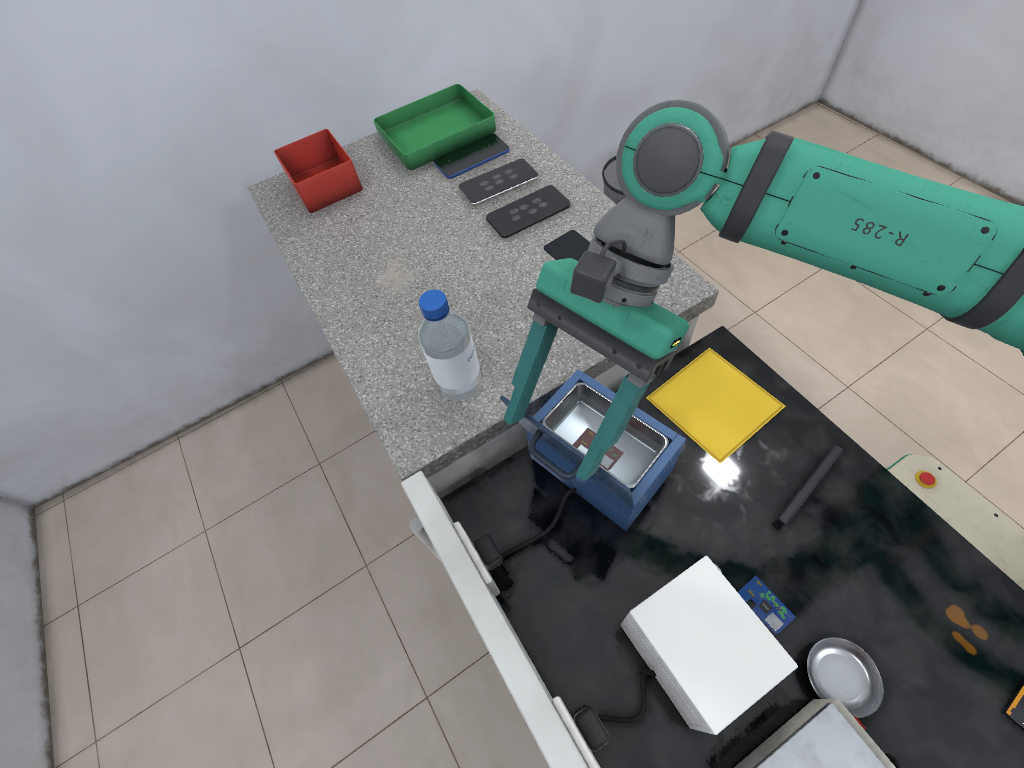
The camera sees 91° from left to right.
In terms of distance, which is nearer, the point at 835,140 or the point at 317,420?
the point at 317,420

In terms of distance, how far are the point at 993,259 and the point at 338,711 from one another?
156.8cm

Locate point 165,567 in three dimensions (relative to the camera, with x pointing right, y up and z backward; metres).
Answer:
(-1.076, -0.570, -1.570)

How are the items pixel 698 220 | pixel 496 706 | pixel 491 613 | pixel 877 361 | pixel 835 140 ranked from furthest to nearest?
pixel 835 140
pixel 698 220
pixel 877 361
pixel 496 706
pixel 491 613

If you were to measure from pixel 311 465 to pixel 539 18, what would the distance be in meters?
1.546

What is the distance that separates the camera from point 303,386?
74.15 inches

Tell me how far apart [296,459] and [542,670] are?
1343mm

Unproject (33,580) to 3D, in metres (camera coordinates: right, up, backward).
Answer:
(-1.480, -0.608, -1.564)

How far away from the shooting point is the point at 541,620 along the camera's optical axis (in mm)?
661

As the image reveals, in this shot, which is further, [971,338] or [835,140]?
[835,140]

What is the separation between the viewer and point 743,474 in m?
0.737

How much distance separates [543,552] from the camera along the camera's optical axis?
706mm

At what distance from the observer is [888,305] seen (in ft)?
5.983

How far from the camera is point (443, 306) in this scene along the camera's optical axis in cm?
60.7

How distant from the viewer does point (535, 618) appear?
0.663 metres

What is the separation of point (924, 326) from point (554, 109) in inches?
58.45

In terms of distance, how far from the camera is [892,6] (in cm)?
204.4

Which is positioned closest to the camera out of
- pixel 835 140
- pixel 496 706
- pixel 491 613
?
pixel 491 613

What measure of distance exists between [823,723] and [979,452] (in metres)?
1.490

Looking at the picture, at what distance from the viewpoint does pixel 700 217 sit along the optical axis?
2149mm

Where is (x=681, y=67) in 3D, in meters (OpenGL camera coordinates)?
(0.625, 1.168, -1.866)

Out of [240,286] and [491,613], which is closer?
[491,613]

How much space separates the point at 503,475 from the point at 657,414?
262 millimetres
